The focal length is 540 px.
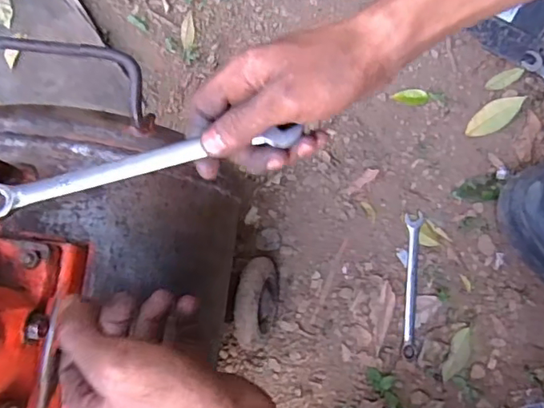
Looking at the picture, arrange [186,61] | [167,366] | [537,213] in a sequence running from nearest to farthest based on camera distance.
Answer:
[167,366] < [537,213] < [186,61]

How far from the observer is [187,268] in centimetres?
40.8

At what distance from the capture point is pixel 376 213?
2.100ft

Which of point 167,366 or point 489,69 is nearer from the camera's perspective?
point 167,366

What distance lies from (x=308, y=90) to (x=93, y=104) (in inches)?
19.01

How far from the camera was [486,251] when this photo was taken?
61.5 cm

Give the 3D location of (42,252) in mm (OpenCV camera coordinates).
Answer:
(-134, 28, 334)

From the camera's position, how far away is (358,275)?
0.629 metres

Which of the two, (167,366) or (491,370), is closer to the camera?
(167,366)

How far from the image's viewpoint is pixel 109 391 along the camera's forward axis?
0.260 m

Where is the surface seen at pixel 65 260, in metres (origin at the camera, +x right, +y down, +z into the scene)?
(-0.125, 0.034, 0.347)

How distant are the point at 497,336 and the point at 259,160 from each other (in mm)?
414

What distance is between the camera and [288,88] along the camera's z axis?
11.30 inches

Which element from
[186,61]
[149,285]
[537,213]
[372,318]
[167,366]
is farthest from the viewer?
[186,61]

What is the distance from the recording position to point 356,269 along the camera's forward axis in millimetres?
631

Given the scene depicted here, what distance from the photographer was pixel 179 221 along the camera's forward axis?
40.1cm

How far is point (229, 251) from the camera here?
451mm

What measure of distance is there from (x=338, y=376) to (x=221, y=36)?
43.5 cm

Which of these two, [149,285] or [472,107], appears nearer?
[149,285]

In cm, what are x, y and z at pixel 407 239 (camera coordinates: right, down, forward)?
(15.9, 4.1, 63.1)

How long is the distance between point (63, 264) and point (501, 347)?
0.472 meters

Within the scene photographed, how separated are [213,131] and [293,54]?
0.066 meters

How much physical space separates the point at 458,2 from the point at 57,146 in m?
0.273
